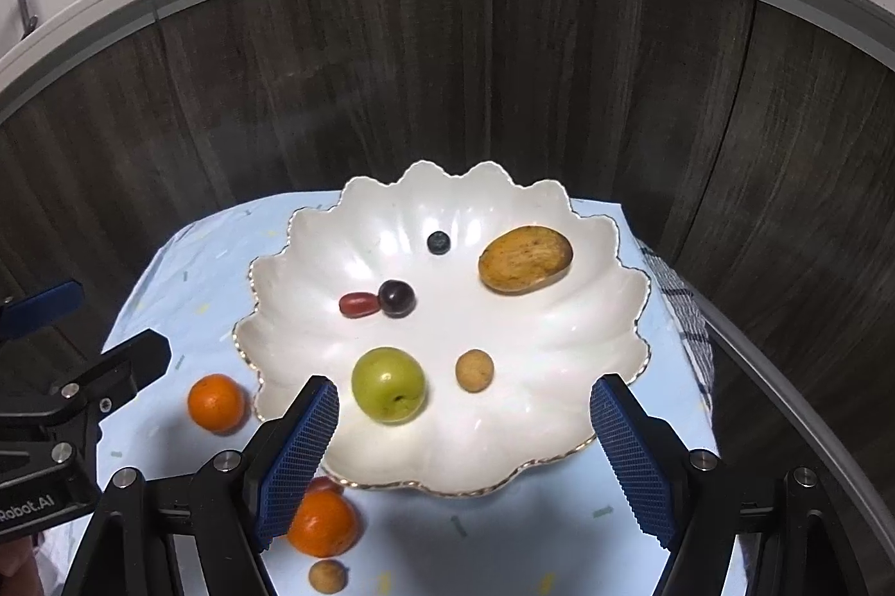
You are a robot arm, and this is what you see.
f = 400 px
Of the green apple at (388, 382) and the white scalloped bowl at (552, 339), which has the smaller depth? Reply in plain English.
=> Between the green apple at (388, 382) and the white scalloped bowl at (552, 339), the one closer to the camera is the green apple.
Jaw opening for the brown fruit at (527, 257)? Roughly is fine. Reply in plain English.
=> The width of the brown fruit at (527, 257) is 2 in.
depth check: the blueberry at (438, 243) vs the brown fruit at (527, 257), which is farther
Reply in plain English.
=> Comparing the brown fruit at (527, 257) and the blueberry at (438, 243), the more distant object is the blueberry.
